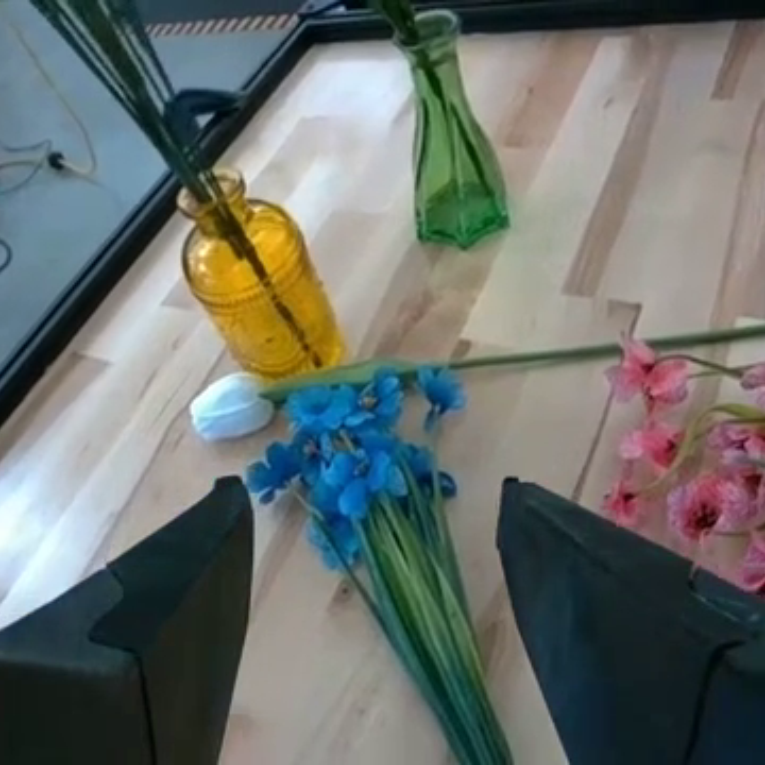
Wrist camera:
In the wrist camera image, does the blue flower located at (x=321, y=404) need to be moved right or left to be at the green vase?
right

Picture-wise, is the green vase up or down from the blue flower?
up

